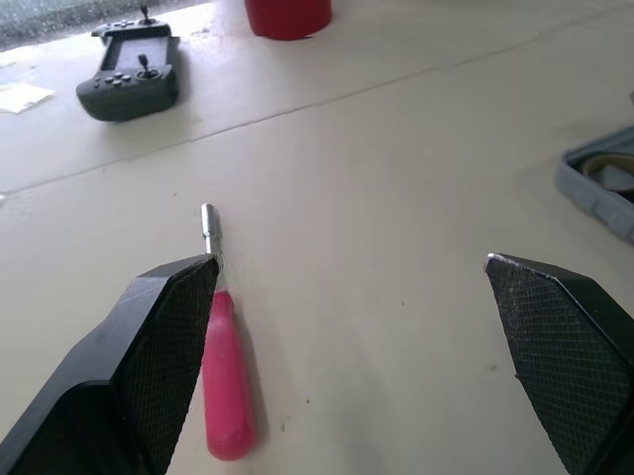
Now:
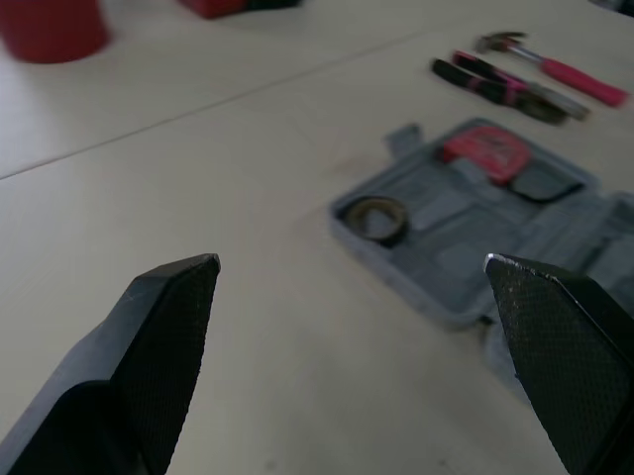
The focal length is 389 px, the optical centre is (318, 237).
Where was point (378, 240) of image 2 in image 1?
[618, 192]
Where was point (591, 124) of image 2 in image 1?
out of view
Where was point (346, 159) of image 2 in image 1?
[572, 120]
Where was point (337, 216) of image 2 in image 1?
[570, 165]
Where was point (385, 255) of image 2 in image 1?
[627, 205]
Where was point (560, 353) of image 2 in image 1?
on the gripper
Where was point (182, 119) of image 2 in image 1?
[400, 81]
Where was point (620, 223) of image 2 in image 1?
out of view
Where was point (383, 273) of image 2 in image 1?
[625, 225]
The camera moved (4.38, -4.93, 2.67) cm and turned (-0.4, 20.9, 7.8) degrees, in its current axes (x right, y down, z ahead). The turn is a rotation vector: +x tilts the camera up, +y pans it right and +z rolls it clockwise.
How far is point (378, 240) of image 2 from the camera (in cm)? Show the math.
Same point in image 1: (618, 192)
Lens distortion: small
Corrected for the turn = (618, 192) rotated by (0.4, -20.9, -7.8) degrees = (429, 172)
Parallax in y = 172 - 240 = -68 px
Pixels from centre = 172 - 237 = -65 px
Depth = (focal length × move down - pixels from centre × move ahead) / parallax = (389 × (-4.93) - (-65) × 2.67) / (-68) = (-1917.77 - (-173.55)) / (-68) = -1744.22 / (-68) = 25.7 cm
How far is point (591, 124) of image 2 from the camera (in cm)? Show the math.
Same point in image 1: out of view, so can't triangulate
Depth ≈ 40.0 cm
